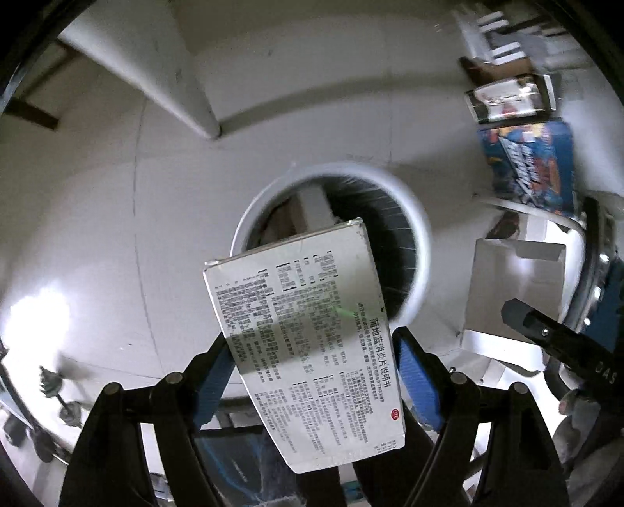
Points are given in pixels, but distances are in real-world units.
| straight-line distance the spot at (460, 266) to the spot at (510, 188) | 0.303 m |
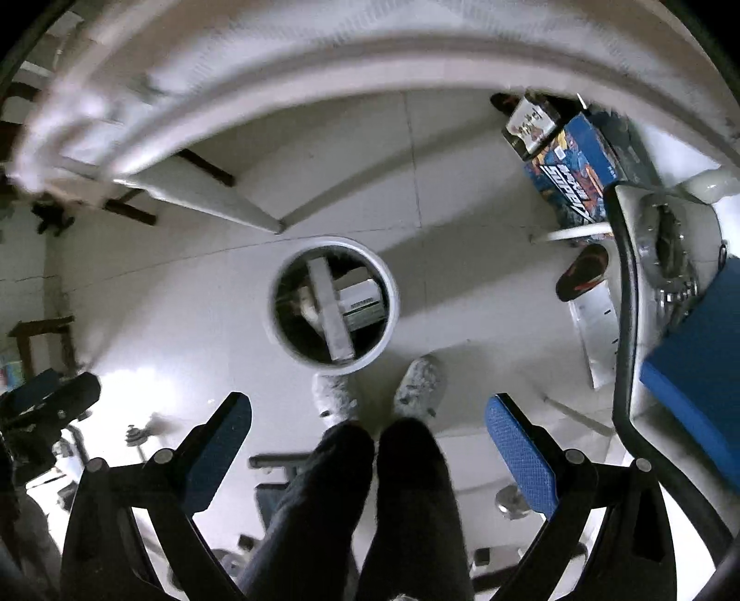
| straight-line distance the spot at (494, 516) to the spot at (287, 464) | 0.735 m |
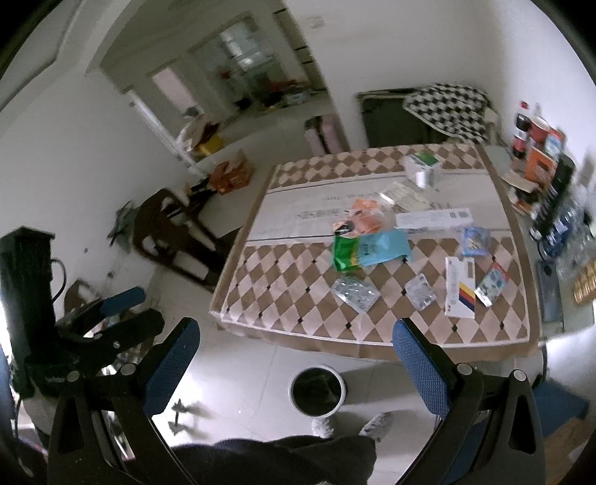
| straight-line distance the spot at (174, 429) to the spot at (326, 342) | 1.495 m |
